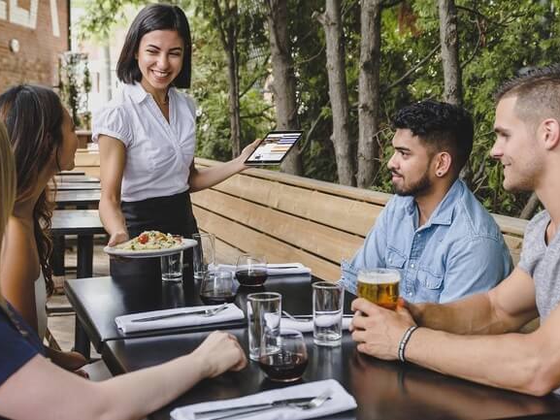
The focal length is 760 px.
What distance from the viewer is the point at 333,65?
4775mm

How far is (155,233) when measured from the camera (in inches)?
106

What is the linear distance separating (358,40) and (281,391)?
5037mm

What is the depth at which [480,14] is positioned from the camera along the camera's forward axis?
15.5 ft

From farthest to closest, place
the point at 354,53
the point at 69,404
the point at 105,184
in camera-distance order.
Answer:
1. the point at 354,53
2. the point at 105,184
3. the point at 69,404

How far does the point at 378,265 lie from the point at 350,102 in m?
3.55

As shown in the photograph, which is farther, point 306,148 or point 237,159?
point 306,148

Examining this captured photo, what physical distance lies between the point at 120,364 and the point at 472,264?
44.7 inches

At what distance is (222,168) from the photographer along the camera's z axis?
3.69m

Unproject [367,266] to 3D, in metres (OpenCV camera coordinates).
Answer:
(0.33, 0.21, 2.87)

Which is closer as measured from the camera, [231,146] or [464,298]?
[464,298]

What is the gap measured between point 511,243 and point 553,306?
0.90 meters

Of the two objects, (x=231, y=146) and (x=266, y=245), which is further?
(x=231, y=146)

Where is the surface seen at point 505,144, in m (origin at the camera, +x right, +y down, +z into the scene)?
(0.57, -0.17, 1.93)

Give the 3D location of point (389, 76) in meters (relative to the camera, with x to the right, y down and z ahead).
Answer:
(0.83, -1.01, 5.77)

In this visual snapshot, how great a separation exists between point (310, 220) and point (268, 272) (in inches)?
54.6

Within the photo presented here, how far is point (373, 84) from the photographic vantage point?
465 cm

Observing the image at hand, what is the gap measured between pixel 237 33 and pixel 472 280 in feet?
16.4

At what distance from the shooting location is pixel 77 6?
17594 millimetres

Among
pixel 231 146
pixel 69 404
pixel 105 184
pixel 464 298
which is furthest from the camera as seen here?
pixel 231 146

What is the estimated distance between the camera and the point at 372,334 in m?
1.80

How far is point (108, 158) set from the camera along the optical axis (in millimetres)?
3170

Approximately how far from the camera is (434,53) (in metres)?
5.28
